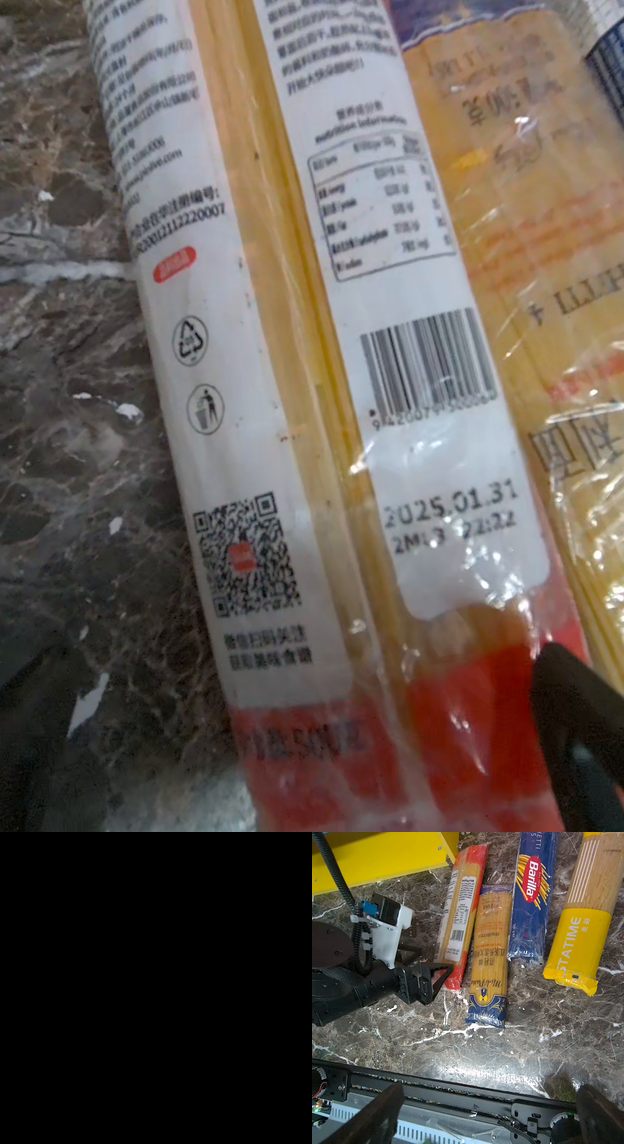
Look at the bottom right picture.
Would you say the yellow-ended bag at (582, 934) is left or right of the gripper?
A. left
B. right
B

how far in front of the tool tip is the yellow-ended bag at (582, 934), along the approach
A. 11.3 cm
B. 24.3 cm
B

